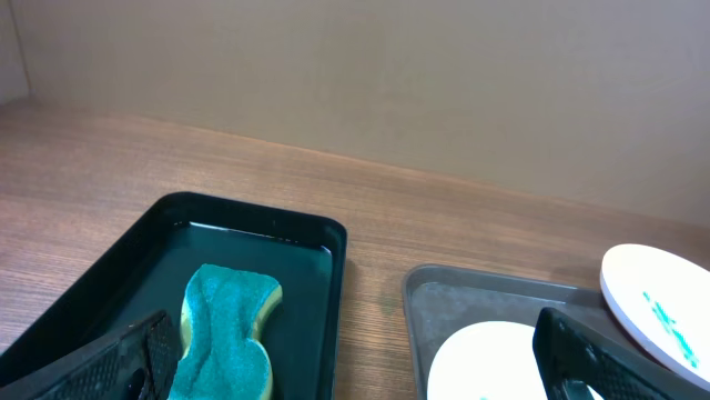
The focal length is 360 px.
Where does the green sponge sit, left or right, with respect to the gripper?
left
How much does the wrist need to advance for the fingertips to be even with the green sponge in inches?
5.5
